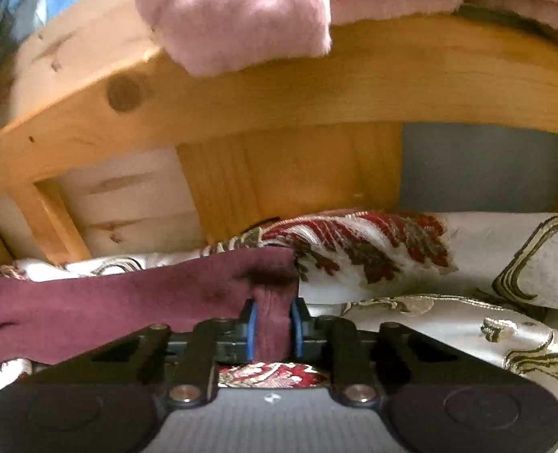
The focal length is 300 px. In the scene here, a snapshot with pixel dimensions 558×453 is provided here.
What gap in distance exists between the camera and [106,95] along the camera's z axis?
120 millimetres

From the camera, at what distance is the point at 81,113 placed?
0.414 feet

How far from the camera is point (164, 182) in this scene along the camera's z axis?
0.189 m

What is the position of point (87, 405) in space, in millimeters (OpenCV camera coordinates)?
(-38, 36, 43)

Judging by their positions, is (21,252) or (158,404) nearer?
(158,404)

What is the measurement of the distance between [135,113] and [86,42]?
2.80 inches

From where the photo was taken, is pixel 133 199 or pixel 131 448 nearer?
pixel 131 448

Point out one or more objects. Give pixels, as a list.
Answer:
- bedspread (451, 318)

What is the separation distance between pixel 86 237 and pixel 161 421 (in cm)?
21.8

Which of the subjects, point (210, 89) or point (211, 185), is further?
point (211, 185)

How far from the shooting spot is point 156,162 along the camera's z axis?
7.06 inches

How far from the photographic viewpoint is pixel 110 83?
0.116m

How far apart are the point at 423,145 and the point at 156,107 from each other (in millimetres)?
141

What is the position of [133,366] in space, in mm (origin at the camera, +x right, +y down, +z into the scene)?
(-35, 34, 61)

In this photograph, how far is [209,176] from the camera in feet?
0.553

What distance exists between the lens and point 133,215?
209 mm

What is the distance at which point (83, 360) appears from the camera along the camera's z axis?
59mm

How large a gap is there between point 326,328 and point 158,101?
120 millimetres
